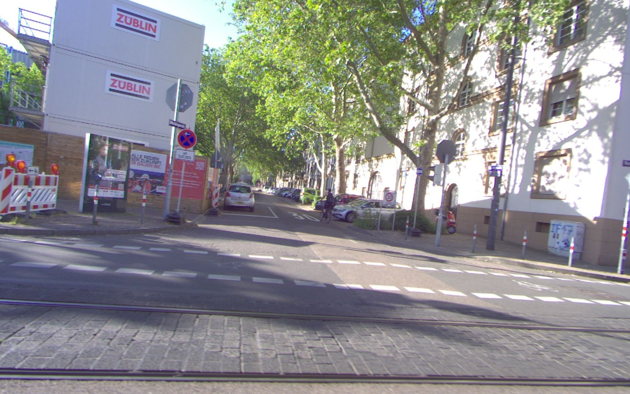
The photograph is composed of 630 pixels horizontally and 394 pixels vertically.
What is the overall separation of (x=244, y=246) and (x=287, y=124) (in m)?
33.8

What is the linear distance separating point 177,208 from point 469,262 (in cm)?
1189

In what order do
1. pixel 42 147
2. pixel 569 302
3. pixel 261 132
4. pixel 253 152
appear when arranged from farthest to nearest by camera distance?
pixel 253 152
pixel 261 132
pixel 42 147
pixel 569 302

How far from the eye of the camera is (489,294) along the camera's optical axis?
6.77m

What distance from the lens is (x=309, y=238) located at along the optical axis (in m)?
11.6

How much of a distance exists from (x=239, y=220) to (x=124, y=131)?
6938 millimetres

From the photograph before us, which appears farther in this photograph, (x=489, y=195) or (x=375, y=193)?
(x=375, y=193)

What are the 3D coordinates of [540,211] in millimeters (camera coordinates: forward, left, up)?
(15437, -9924, -613)

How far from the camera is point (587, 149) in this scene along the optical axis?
13.7 meters

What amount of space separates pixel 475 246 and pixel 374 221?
5160 millimetres

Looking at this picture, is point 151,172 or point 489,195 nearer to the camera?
point 151,172

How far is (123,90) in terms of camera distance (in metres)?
15.9

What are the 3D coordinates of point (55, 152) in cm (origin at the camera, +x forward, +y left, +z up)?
(1364, 1026, 169)

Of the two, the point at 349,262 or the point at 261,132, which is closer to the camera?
the point at 349,262

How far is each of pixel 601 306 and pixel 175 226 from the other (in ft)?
34.3

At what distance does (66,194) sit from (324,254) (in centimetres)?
1149

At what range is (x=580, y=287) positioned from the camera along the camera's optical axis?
8.57 metres

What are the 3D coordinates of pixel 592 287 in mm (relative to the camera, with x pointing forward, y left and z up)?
(8814, -6955, -2198)

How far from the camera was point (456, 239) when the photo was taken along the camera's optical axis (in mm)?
15590

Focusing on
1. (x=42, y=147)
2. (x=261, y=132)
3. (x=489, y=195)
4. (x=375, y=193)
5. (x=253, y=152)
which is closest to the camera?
(x=42, y=147)

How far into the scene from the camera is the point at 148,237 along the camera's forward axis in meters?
8.65

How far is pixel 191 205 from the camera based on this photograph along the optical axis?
15538mm

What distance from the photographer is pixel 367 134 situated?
3296 centimetres
